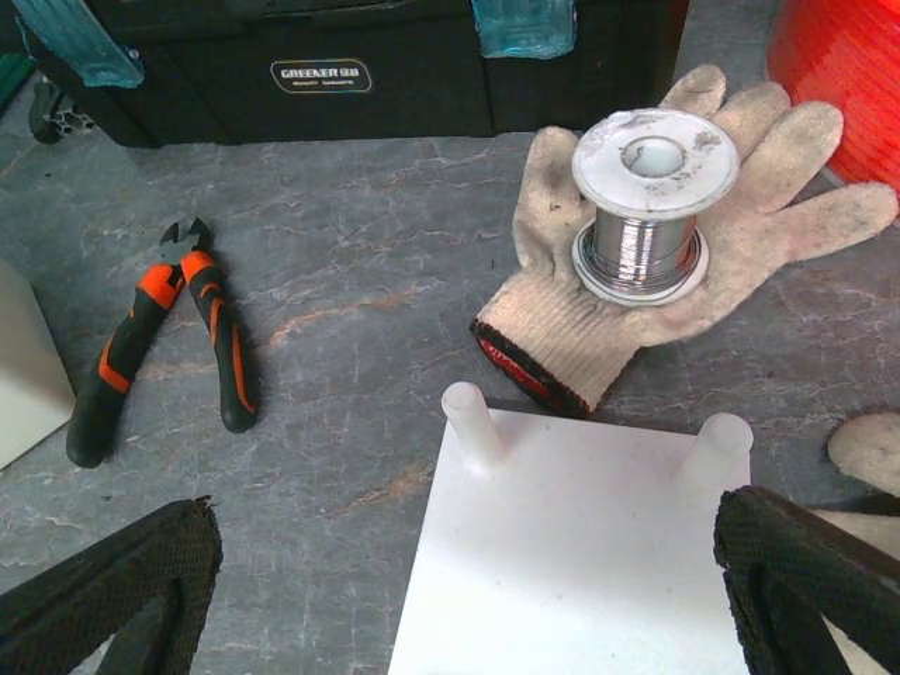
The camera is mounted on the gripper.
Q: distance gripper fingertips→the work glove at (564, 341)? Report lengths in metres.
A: 0.159 metres
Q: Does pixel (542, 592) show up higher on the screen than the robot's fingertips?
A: no
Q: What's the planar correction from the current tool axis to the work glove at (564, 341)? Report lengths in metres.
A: 0.049 metres to the right and 0.039 metres down
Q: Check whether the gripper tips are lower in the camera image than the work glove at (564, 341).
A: yes
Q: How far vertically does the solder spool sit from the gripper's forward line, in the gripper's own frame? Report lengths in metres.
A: 0.035 metres up
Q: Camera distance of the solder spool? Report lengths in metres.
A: 0.218 metres
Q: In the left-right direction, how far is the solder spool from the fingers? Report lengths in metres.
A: 0.079 metres to the right
